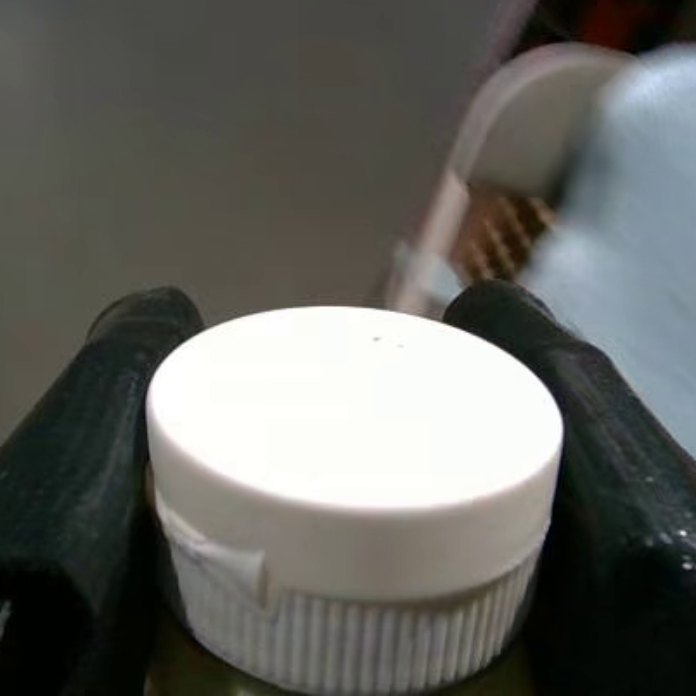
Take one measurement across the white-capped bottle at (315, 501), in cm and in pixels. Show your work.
True size ≈ 3.4 cm
Edge pixels: (158, 513), (555, 485)
Size in pixels = √((555 − 158)² + (513 − 485)²) = 398 px
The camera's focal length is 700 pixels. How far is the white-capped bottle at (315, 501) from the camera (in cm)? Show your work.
Distance = focal length × true size / size in pixels = 700 × 3.4 / 398 = 6.0 cm
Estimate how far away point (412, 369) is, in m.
0.068
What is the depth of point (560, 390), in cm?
7.0
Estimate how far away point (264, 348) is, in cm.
7.2
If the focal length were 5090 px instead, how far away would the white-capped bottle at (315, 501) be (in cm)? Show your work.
Distance = focal length × true size / size in pixels = 5090 × 3.4 / 398 = 43.5 cm
